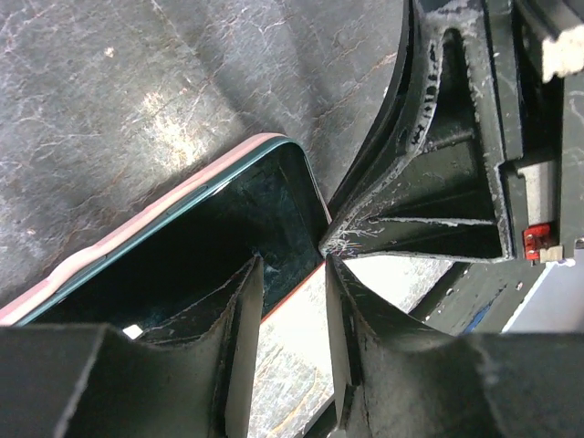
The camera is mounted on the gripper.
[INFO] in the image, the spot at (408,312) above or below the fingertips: below
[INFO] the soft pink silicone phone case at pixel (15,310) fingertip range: 94 millimeters
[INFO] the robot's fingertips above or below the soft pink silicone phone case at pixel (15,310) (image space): above
